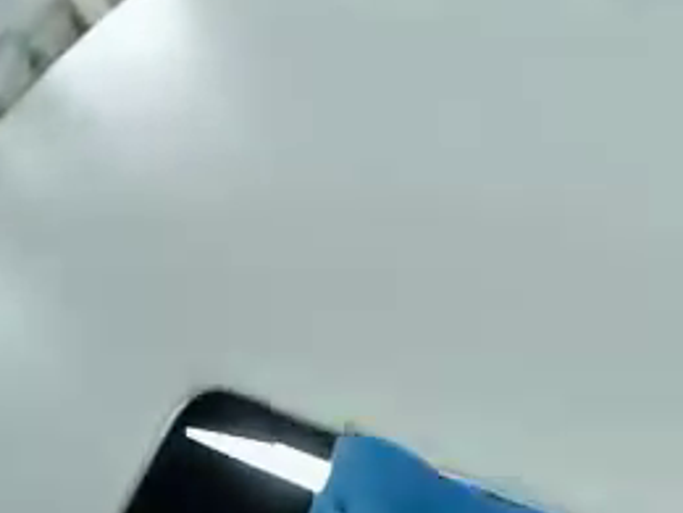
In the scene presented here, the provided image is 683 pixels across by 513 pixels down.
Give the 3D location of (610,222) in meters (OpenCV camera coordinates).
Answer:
(0.090, -0.016, 0.174)

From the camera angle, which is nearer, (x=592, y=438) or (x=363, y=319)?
(x=592, y=438)

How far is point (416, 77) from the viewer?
0.887 feet

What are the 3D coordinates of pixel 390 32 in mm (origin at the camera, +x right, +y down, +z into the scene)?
(26, -136, 315)

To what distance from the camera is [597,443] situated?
0.13 metres

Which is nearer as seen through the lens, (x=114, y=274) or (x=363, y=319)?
(x=363, y=319)

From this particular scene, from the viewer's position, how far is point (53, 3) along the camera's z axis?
3.78m

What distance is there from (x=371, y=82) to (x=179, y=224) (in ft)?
0.39

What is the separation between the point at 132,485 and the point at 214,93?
25.1cm

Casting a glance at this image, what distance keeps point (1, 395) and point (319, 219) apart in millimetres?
184

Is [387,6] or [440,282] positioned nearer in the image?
[440,282]

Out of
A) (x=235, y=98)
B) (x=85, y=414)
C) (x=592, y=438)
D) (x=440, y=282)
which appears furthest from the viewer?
(x=235, y=98)

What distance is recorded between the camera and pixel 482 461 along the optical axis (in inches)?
5.40

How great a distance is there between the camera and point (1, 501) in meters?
0.20

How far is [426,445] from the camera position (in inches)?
5.73

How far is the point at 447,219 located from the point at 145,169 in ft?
0.64

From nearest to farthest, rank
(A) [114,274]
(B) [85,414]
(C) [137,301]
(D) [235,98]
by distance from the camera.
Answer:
(B) [85,414], (C) [137,301], (A) [114,274], (D) [235,98]

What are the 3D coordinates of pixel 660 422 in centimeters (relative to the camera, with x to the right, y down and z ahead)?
(8.6, 4.0, 12.6)

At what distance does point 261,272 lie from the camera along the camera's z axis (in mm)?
215

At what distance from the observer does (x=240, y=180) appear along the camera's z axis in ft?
0.86

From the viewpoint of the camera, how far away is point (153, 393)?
0.646 ft

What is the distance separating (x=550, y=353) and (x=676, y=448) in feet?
0.15

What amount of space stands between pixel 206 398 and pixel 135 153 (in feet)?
0.69
